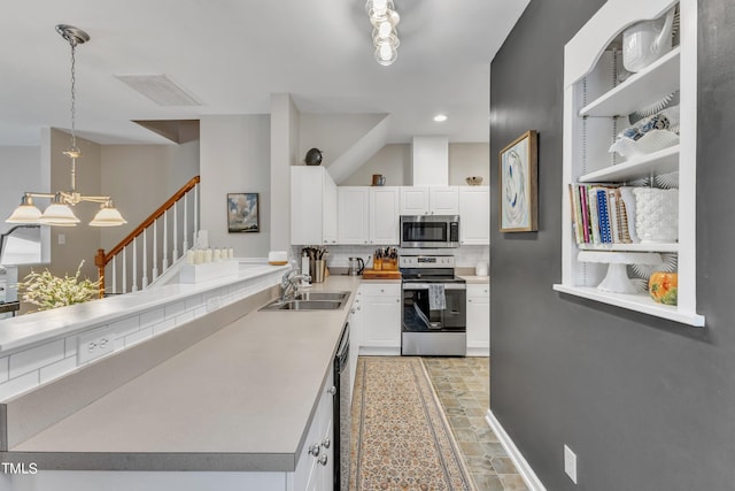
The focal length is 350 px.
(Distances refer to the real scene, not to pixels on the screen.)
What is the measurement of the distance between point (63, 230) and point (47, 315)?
4.60 metres

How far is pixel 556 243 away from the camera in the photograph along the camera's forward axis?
1.64 meters

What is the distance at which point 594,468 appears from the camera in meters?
1.34

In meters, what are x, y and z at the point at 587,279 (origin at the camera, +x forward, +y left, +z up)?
(1.45, -0.90, -0.14)

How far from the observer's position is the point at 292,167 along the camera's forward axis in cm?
336

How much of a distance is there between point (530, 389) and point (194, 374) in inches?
64.8

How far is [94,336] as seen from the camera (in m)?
1.00

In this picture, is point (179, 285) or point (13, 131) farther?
point (13, 131)

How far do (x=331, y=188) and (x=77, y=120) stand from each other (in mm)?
2996

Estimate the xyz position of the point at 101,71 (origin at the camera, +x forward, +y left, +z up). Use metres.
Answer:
(2.81, 2.11, 1.38)

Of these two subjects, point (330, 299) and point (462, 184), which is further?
point (462, 184)

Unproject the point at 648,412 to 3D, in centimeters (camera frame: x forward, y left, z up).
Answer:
(109, -87, -52)

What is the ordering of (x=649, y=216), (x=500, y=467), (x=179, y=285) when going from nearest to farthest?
(x=649, y=216) → (x=179, y=285) → (x=500, y=467)

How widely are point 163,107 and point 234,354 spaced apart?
10.8 ft

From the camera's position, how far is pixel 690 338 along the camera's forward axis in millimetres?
945

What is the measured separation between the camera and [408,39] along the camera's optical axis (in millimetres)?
2348

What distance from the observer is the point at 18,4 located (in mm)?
1997

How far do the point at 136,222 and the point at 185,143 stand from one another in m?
1.36

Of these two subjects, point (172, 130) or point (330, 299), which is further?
point (172, 130)

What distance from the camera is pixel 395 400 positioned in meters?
2.82

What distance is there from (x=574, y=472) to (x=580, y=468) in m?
0.05

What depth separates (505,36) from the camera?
228 centimetres

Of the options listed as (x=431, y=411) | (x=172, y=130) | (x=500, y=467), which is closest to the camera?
(x=500, y=467)
